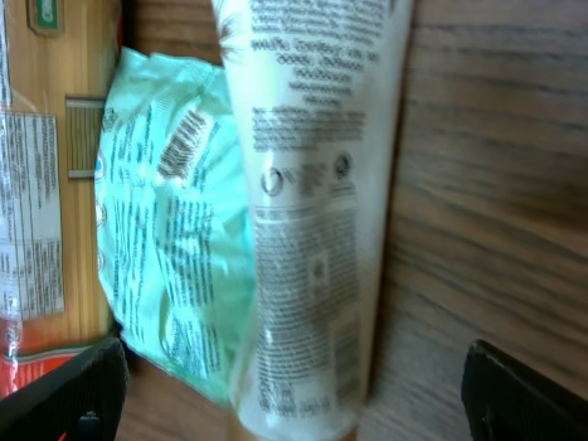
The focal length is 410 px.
* **Vertical gripper aim correction toward the white tube (wrist cam):** up
* **fingertip move to the teal packet:** left 4.3 cm; up 0.5 cm; forward 6.2 cm
* **the white tube lateral offset relative to the gripper:** right 0.5 cm
* **remaining stroke from fingertips to the white tube:** 4.0 cm
